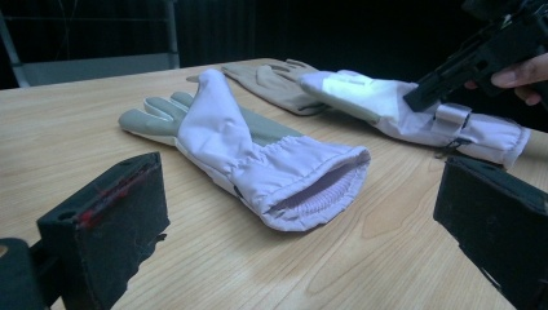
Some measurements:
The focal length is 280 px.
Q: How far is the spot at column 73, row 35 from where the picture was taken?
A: 135.0 centimeters.
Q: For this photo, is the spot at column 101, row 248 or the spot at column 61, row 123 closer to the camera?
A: The spot at column 101, row 248.
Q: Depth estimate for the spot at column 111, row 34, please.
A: 142.1 centimeters.
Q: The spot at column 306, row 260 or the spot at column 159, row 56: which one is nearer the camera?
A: The spot at column 306, row 260.
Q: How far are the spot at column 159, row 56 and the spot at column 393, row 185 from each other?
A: 155.3 centimeters.
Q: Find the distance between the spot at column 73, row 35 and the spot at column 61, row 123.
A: 139.5 centimeters.
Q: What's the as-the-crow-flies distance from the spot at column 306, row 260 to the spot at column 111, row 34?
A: 166.0 centimeters.
